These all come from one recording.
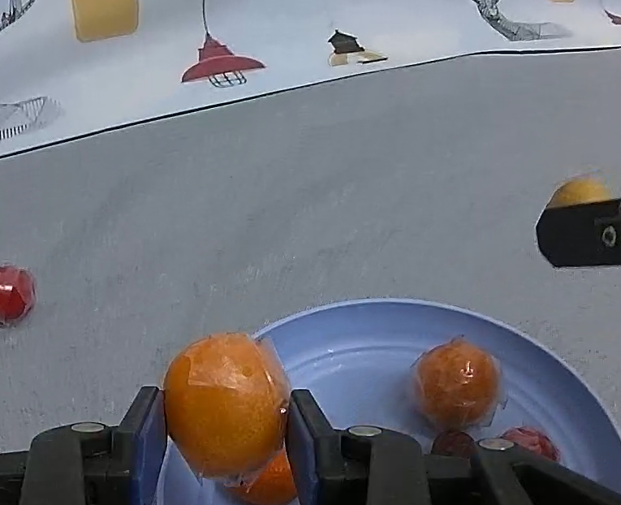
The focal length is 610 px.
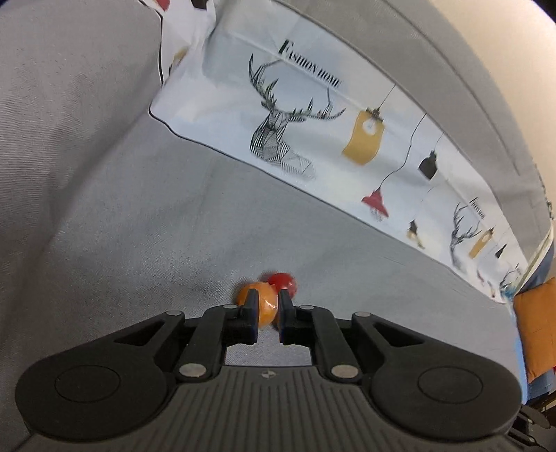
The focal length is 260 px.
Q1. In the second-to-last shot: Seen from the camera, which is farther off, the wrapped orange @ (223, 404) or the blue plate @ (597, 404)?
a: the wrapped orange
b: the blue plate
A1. b

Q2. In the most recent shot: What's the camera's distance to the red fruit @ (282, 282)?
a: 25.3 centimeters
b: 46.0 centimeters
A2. a

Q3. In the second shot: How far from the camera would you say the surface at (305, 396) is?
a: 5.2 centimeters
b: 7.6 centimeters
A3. a

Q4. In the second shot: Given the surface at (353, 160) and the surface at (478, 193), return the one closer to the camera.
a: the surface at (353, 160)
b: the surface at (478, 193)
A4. a

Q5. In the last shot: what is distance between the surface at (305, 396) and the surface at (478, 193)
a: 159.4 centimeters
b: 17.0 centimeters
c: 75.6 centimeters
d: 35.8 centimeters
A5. c

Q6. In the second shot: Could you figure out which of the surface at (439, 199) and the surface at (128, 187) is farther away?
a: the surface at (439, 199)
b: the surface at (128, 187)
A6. a

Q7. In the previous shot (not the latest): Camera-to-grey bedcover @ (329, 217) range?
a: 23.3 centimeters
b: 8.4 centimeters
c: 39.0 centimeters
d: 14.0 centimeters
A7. c

